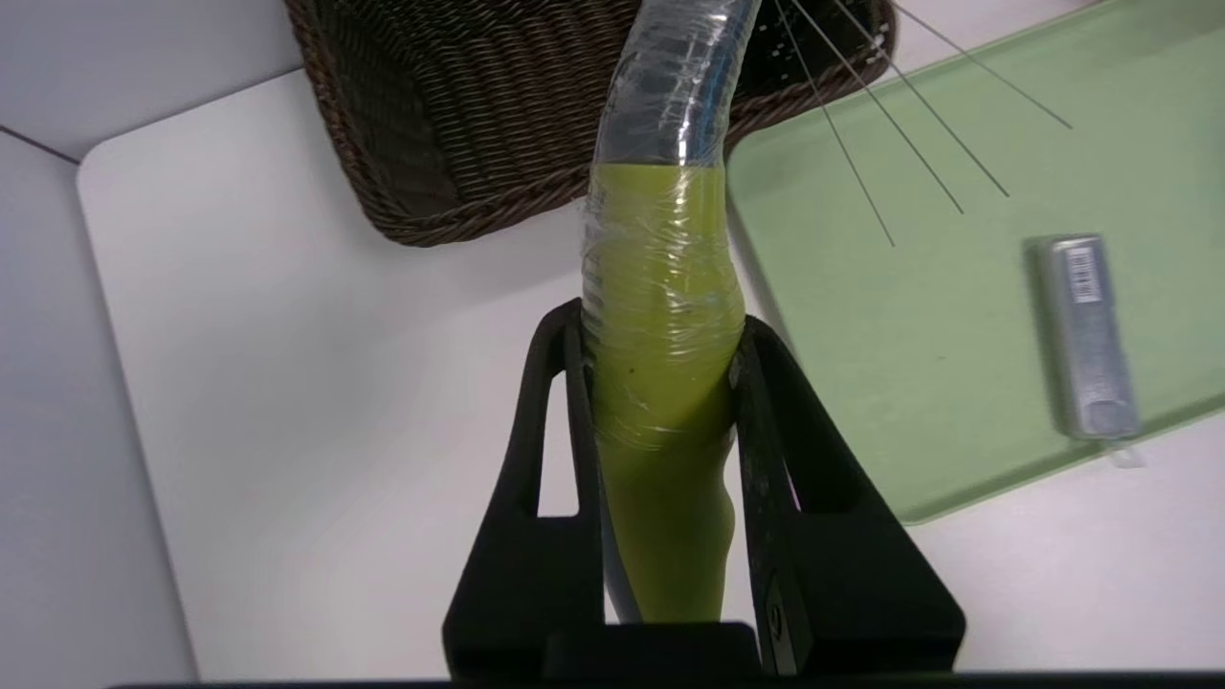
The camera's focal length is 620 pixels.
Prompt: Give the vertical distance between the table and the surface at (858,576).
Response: 12.8 in

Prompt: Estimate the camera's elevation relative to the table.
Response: 15.8 in

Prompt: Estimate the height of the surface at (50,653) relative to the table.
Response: 3.4 in

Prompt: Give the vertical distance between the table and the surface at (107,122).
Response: 0.7 in

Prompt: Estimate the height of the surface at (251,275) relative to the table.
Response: 0.0 in

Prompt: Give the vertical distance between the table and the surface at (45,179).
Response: 1.1 in

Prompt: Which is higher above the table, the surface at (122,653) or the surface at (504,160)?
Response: the surface at (122,653)

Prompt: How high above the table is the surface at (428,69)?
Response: 0.6 in

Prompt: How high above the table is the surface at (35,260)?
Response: 2.0 in

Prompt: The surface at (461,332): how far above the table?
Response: 0.0 in

